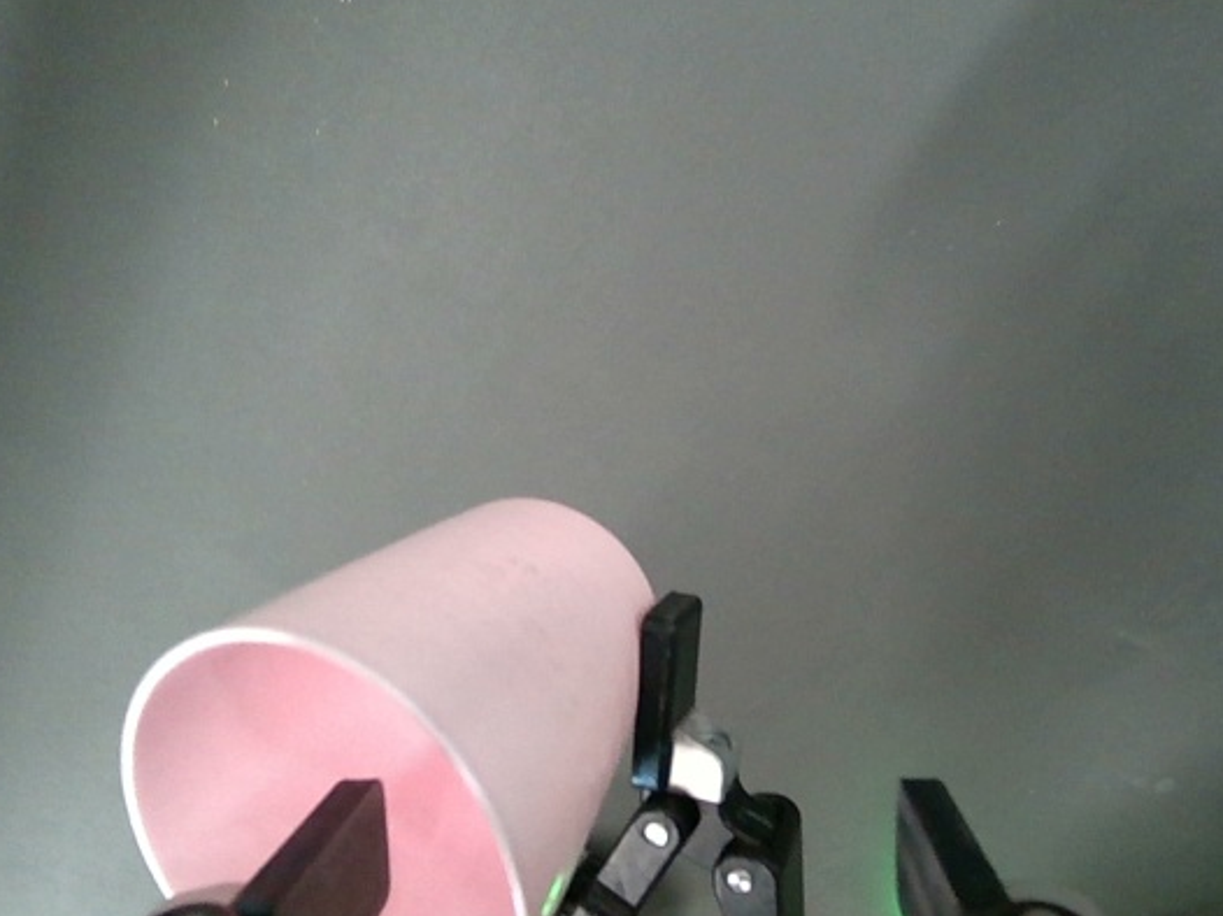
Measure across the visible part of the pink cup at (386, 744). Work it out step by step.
Actual size ≈ 7.7 cm
Edges: (170, 652), (587, 831)
Size in pixels = sqrt((587 - 170)^2 + (831 - 652)^2) = 454 px
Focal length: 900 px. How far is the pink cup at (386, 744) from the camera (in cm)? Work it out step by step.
Depth = focal length * actual size / size in pixels = 900 * 7.7 / 454 = 15.3 cm
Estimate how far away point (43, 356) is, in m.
0.568
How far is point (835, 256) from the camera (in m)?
0.488
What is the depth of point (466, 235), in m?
0.502
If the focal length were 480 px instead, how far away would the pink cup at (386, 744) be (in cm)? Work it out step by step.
Depth = focal length * actual size / size in pixels = 480 * 7.7 / 454 = 8.1 cm
